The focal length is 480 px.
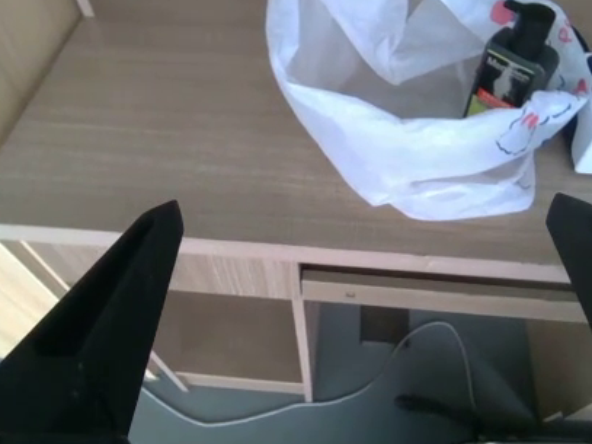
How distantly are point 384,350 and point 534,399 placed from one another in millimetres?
336

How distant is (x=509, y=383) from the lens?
40.62 inches

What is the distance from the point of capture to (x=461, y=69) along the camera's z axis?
54.2cm

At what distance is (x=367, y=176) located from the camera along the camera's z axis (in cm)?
40.0

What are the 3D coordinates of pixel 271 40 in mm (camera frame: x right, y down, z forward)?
(-20, -147, 395)

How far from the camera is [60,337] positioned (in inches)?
3.42

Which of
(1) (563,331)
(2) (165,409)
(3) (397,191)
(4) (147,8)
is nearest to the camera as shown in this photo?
(3) (397,191)

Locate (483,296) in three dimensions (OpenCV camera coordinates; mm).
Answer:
(199, 79, 502)

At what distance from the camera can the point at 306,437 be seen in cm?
99.2

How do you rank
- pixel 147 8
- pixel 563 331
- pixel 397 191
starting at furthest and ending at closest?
pixel 563 331
pixel 147 8
pixel 397 191

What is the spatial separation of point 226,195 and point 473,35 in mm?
311

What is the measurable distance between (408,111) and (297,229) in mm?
193

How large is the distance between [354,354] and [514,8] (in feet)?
2.727

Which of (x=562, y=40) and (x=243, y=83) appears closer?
(x=562, y=40)

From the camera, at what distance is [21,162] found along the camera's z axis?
0.498 metres

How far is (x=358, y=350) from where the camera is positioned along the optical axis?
3.578 ft

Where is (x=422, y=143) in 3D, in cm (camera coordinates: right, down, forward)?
(9.6, -5.9, 36.4)

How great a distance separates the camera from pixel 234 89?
1.814 ft

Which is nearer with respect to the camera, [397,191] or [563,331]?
[397,191]

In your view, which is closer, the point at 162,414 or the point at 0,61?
the point at 0,61

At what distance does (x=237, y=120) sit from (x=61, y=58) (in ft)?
0.797

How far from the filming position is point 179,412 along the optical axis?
1.034 meters

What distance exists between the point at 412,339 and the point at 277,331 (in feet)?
1.064
